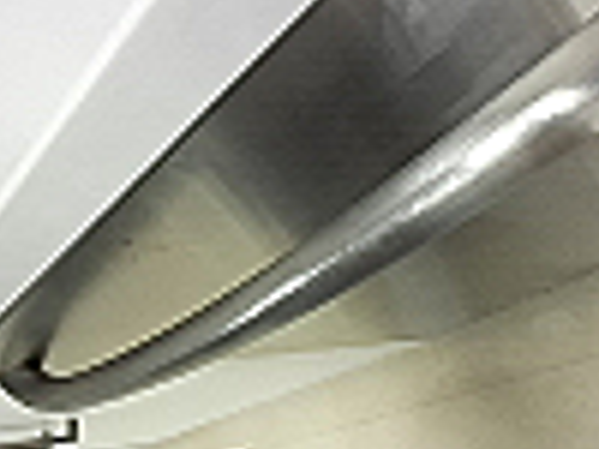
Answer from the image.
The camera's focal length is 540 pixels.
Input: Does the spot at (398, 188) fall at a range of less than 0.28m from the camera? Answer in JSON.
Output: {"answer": true}
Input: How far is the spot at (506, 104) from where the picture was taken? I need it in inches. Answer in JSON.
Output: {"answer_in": 5.5}
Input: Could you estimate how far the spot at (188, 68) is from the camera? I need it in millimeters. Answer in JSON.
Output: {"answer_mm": 149}
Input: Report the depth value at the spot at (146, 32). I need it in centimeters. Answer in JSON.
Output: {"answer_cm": 13.4}
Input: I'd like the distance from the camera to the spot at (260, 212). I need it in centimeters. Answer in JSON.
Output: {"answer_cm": 25.1}
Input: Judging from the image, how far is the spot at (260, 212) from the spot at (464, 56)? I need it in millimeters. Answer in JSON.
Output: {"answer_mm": 111}
